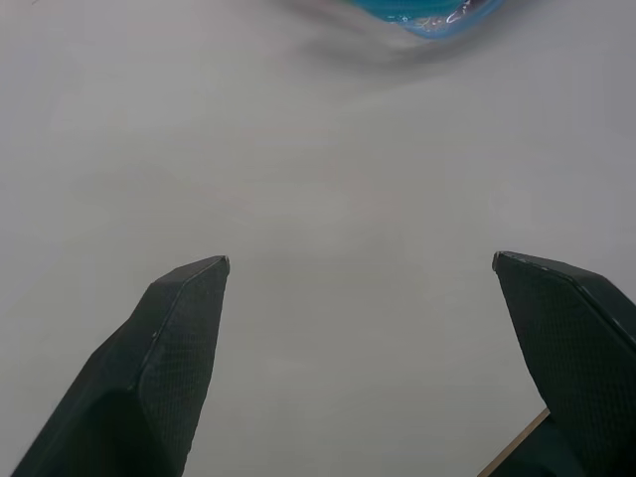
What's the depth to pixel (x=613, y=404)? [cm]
6.1 cm.
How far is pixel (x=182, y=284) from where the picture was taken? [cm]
7.2 cm.
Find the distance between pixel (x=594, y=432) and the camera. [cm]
6.4 cm.
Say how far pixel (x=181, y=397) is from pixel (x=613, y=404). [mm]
70 mm.
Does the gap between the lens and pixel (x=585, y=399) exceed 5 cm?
Yes.
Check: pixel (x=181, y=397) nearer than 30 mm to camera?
No.
